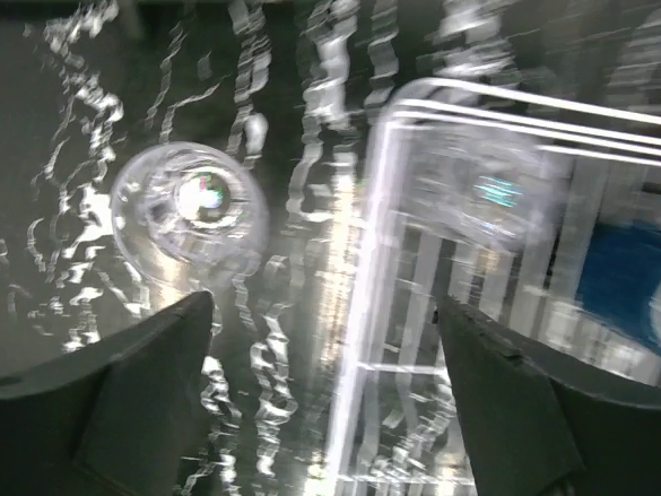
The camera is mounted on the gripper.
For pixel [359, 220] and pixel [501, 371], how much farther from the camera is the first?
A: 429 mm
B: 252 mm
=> B
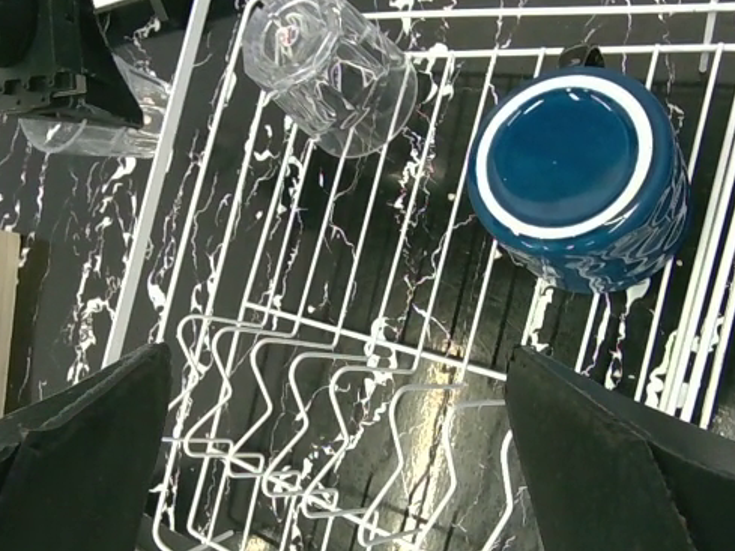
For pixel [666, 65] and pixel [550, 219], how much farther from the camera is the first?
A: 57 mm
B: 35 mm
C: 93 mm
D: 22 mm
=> C
